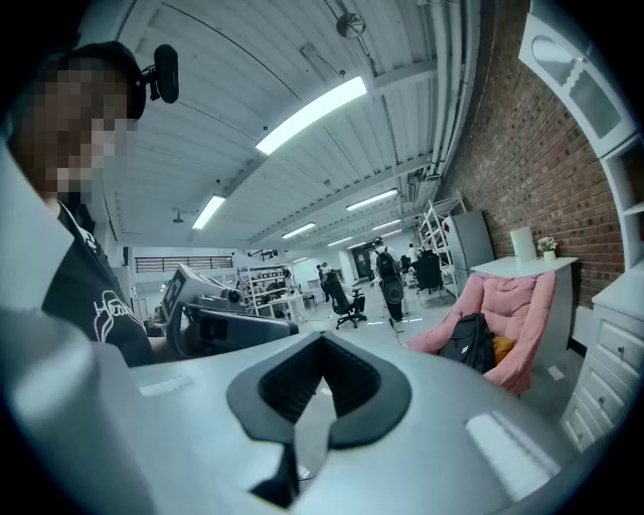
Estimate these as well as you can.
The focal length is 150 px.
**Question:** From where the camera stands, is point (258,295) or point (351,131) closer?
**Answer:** Point (351,131).

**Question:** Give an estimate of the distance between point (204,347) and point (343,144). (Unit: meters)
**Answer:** 2.6 m.

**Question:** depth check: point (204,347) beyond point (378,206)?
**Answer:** No.

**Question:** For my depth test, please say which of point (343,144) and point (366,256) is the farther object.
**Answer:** Point (366,256).

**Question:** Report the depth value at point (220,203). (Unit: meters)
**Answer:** 2.0 m.

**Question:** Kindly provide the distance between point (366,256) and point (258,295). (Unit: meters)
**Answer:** 3.5 m.

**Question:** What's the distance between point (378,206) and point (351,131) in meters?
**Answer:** 2.9 m.

